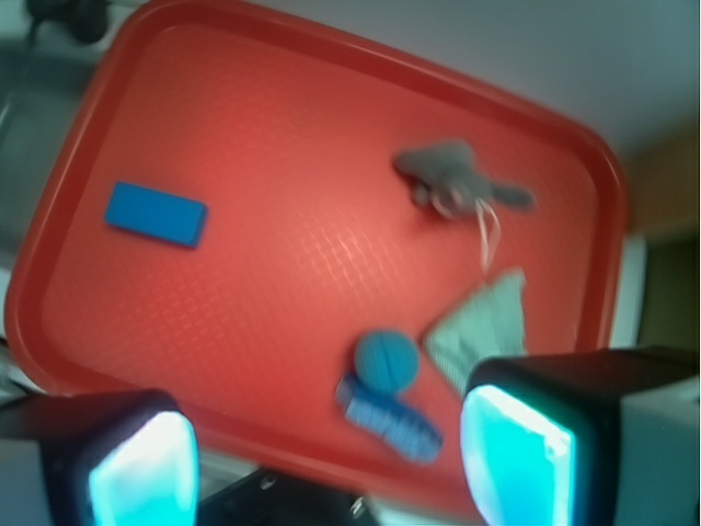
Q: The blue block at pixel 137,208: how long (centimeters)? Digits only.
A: 6.2
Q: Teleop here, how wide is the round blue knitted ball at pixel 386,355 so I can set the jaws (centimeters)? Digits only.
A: 3.8
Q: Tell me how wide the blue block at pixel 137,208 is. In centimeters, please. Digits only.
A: 3.0
